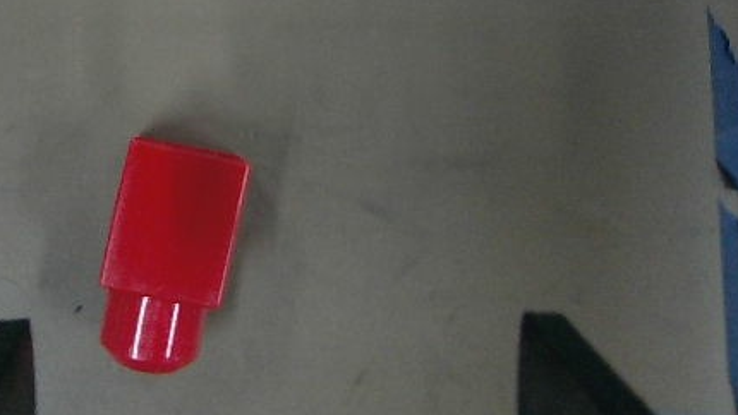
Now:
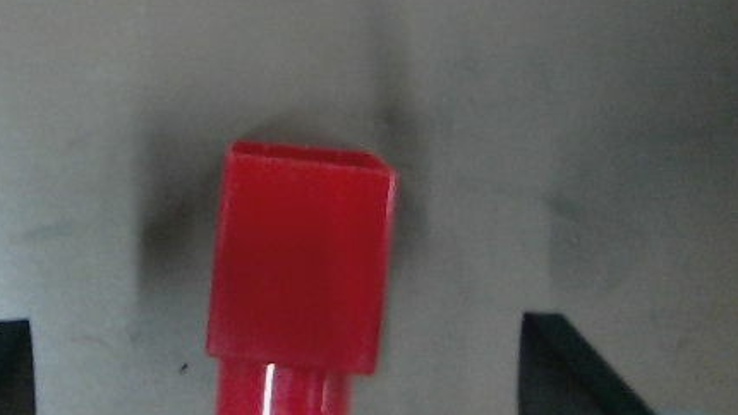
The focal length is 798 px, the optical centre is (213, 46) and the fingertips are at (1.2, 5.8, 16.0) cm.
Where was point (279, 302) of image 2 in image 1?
[157, 250]
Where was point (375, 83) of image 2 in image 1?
[248, 103]
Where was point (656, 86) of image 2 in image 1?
[451, 128]
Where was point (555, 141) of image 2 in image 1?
[374, 160]
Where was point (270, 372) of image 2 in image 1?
[144, 303]
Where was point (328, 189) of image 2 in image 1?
[201, 173]
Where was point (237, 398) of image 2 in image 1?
[118, 321]
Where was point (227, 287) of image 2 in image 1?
[119, 237]
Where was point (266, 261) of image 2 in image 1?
[151, 220]
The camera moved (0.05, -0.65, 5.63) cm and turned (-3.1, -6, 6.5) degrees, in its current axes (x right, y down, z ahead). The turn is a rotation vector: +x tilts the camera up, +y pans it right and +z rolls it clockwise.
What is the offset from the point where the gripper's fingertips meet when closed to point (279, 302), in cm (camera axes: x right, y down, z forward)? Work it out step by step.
In image 1: (157, 250)
Lens distortion: small
Corrected for the turn = (157, 250) rotated by (3.1, 6, -6.5) degrees = (261, 205)
Shift in y = 205 - 302 = -97 px
Pixels from centre = 205 - 46 = 159 px
Depth = (focal length × move down - pixels from centre × move ahead) / shift = (798 × (-0.65) - 159 × 5.63) / (-97) = (-518.7 - 895.17) / (-97) = -1413.87 / (-97) = 14.6 cm
Right of the camera = (x - centre x) × depth / focal length = (279 - 213) × 14.6 / 798 = 1.2 cm
Down from the camera = (y - centre y) × depth / focal length = (302 - 46) × 14.6 / 798 = 4.7 cm
Offset = (right, down, depth) - fingertips = (1.2, 4.7, 14.6) - (1.2, 5.8, 16.0) = (0.0, -1.1, -1.4) cm
Is that point where the fingertips would close? maybe
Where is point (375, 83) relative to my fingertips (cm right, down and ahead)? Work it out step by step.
In image 1: (248, 103)
Lens distortion: small
Corrected for the turn = (248, 103) rotated by (3.1, 6, -6.5) degrees = (336, 51)
Shift in x = 336 - 375 = -39 px
Pixels from centre = 336 - 213 = 123 px
Depth = (focal length × move right - pixels from centre × move ahead) / shift = (798 × 0.05 - 123 × 5.63) / (-39) = (39.9 - 692.49) / (-39) = -652.59 / (-39) = 16.7 cm
Right of the camera = (x - centre x) × depth / focal length = (375 - 213) × 16.7 / 798 = 3.4 cm
Down from the camera = (y - centre y) × depth / focal length = (83 - 46) × 16.7 / 798 = 0.8 cm
Offset = (right, down, depth) - fingertips = (3.4, 0.8, 16.7) - (1.2, 5.8, 16.0) = (2.2, -5.0, 0.7) cm
Is that point where the fingertips would close? no
